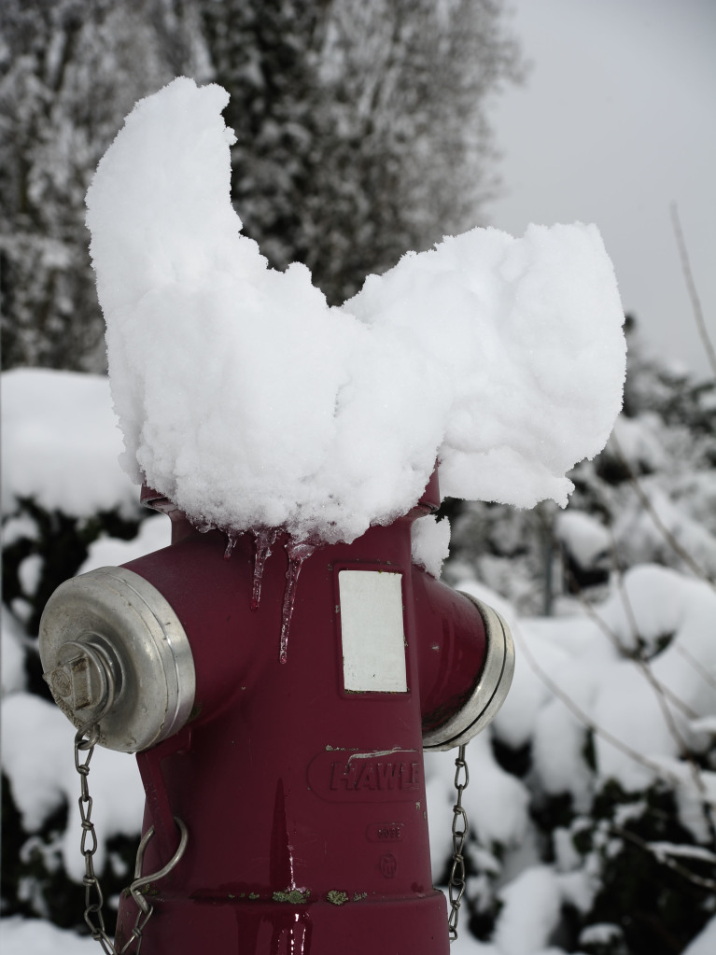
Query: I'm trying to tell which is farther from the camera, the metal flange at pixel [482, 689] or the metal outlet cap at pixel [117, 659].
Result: The metal flange
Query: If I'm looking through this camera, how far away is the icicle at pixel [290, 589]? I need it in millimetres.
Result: 870 millimetres
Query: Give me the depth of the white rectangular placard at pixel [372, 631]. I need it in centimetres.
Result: 89.0 centimetres
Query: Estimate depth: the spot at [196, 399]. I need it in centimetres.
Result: 86.3 centimetres
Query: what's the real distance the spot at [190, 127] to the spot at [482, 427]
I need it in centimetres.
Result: 26.5 centimetres
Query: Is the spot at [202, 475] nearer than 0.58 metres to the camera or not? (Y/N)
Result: N
